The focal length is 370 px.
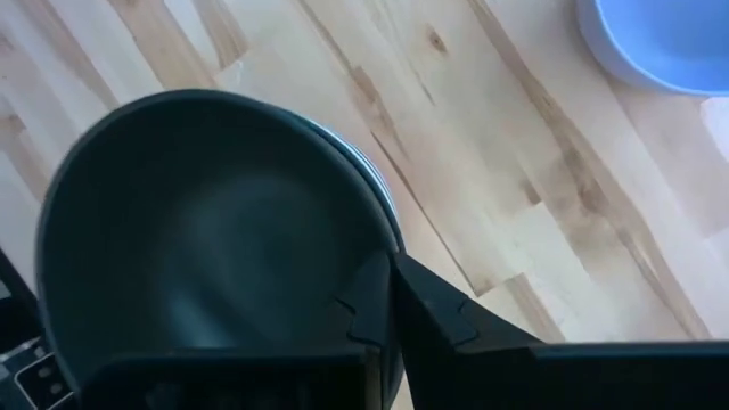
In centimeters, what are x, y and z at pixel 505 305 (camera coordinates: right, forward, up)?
(12.1, 31.6, -8.7)

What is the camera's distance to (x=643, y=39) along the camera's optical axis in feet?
0.90

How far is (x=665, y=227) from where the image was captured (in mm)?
296

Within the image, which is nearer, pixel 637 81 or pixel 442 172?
pixel 637 81

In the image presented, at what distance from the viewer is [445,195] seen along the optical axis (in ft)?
1.02

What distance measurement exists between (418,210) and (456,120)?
0.08 metres

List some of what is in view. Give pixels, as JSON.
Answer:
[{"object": "black bowl", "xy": [205, 228]}]

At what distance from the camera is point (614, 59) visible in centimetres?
23.0

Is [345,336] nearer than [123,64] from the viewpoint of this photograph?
Yes

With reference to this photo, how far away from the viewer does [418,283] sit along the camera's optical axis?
0.08 m

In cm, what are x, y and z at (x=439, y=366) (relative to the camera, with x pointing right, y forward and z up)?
(1.4, 6.7, -2.9)

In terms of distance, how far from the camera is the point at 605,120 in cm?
29.2

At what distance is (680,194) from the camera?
0.29 metres

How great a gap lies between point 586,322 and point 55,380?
47.3cm

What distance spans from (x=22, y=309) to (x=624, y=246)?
556mm

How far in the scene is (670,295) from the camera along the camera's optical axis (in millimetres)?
301

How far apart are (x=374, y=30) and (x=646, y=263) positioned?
0.29 meters

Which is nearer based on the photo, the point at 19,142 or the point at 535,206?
the point at 535,206
